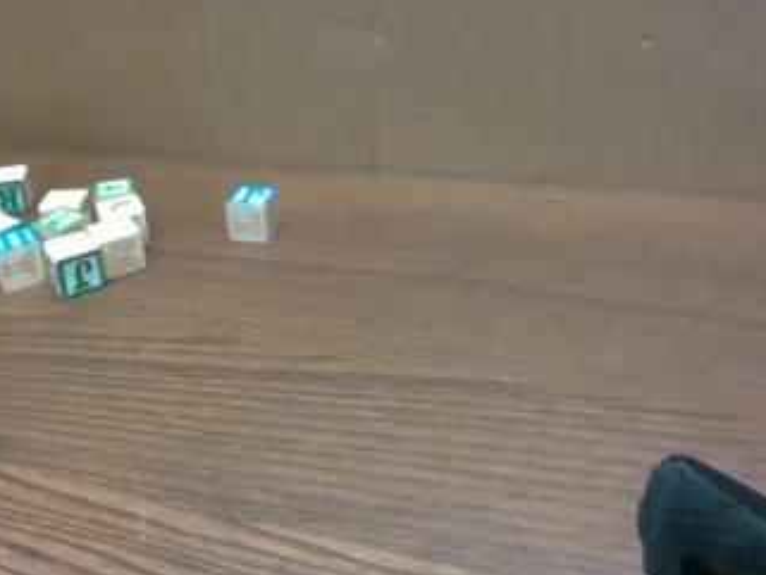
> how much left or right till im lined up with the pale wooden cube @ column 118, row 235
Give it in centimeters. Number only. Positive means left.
+10.5
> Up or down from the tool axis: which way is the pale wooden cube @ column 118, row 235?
down
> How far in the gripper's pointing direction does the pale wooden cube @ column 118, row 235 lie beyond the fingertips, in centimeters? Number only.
38.6
